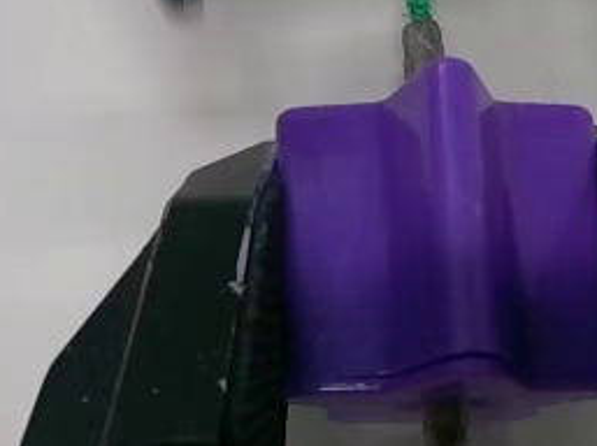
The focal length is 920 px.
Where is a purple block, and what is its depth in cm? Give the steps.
Location: (444, 245)
Edge pixels: (435, 61), (455, 395)
Size in the image = √((455 − 435)² + (395 − 61)²) = 335 px
Actual size ≈ 2.9 cm
Depth = focal length × actual size ÷ size in the image = 920 × 2.9 ÷ 335 = 8.0 cm
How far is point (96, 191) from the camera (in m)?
0.107
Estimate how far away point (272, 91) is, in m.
0.113
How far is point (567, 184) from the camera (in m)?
0.086
